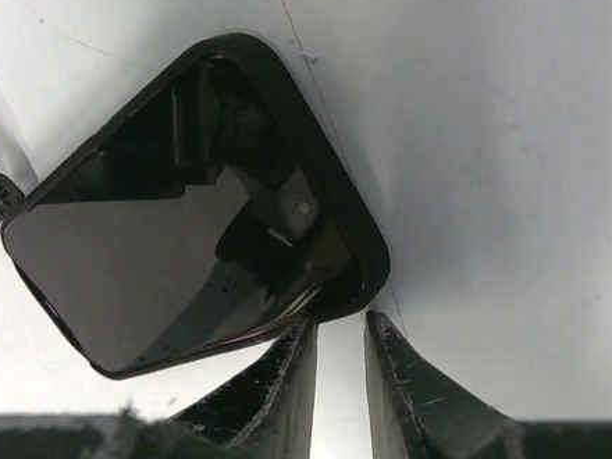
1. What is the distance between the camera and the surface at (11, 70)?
I'd say 17.9 centimetres.
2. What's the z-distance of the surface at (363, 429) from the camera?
The surface at (363, 429) sits about 17.1 centimetres away.
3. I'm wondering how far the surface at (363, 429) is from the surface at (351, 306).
The distance is about 5.6 centimetres.
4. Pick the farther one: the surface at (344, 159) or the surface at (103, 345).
The surface at (103, 345) lies farther out.
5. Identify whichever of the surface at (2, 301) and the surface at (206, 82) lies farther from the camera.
The surface at (2, 301) sits farther back.
